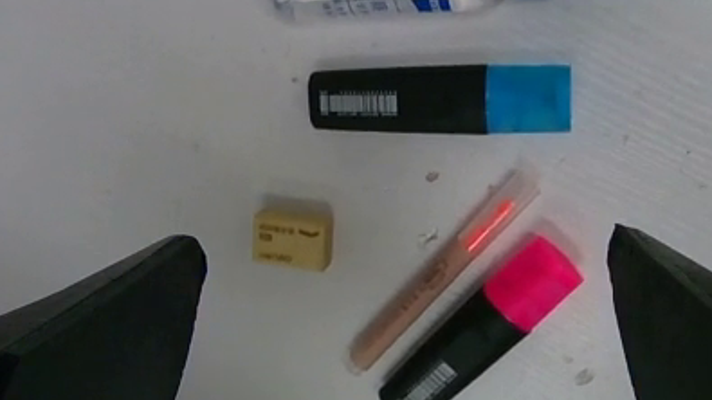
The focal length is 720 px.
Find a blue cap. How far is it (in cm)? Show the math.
Location: (527, 96)
Endpoints: (485, 99), (570, 99)
Span in pixels = 570 - 485 = 85 px
True span ≈ 3.2 cm
Distance from the camera = focal length · true span / span in pixels = 720 · 3.2 / 85 = 27.1 cm
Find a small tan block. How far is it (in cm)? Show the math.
Location: (287, 238)
Endpoints: (255, 237), (330, 243)
Span in pixels = √((330 - 255)² + (243 - 237)²) = 75 px
True span ≈ 3.4 cm
Distance from the camera = focal length · true span / span in pixels = 720 · 3.4 / 75 = 32.6 cm
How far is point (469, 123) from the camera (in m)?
0.275
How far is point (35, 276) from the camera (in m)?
0.347
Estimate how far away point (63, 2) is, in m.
0.311
